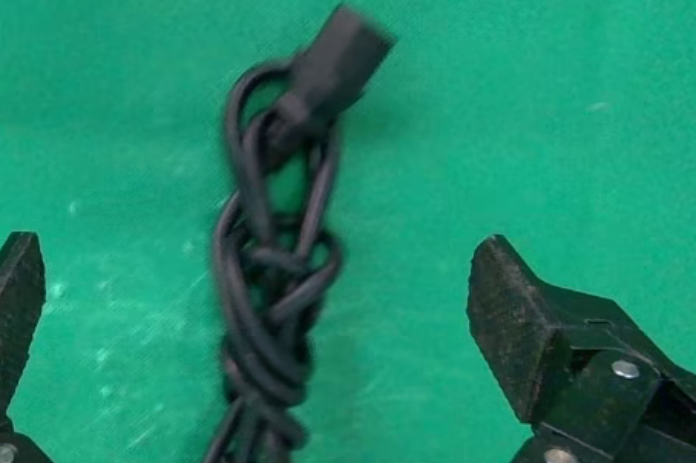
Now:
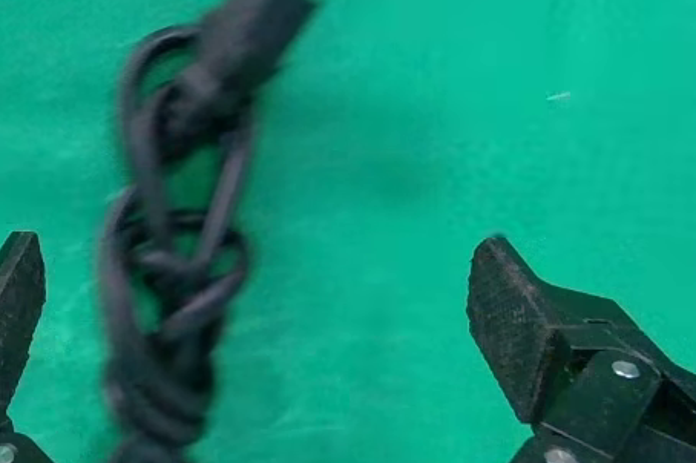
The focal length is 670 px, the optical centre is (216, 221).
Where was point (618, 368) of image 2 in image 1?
on the gripper
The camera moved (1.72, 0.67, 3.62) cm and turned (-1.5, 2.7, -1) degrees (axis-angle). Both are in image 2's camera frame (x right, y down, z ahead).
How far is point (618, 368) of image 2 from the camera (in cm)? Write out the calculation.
Same point in image 1: it moves with the camera, so can't triangulate
Estimated depth ≈ 10.3 cm
